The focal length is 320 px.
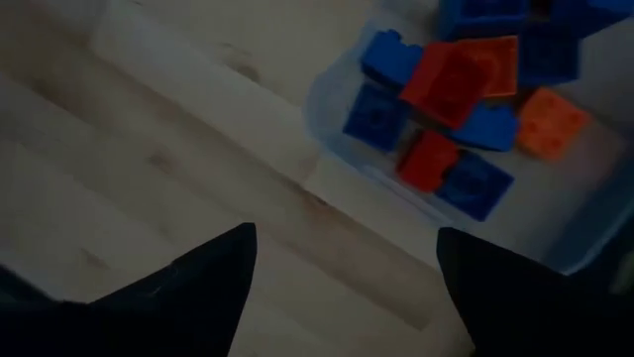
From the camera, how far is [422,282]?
0.224m

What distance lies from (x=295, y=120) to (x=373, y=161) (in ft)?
0.198

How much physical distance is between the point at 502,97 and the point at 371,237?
118mm

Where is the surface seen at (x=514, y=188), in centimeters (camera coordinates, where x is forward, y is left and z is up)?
(20.9, -12.7, -0.6)

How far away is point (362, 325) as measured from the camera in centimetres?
23.4

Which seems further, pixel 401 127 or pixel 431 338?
pixel 431 338

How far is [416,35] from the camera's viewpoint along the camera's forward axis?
0.205 m

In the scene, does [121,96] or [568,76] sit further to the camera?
[121,96]

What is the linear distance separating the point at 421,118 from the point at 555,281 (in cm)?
15.0

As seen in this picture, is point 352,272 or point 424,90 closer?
point 424,90

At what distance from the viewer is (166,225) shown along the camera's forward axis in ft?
0.805

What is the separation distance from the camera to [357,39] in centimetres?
21.0

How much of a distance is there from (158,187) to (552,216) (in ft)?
0.907

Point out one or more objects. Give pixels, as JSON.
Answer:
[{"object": "clear bin", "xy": [387, 161]}]

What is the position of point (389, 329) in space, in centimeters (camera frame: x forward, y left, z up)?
(23.2, -5.1, -10.8)

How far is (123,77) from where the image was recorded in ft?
0.773

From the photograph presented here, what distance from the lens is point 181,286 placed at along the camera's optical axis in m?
0.063

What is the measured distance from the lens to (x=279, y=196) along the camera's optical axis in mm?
231
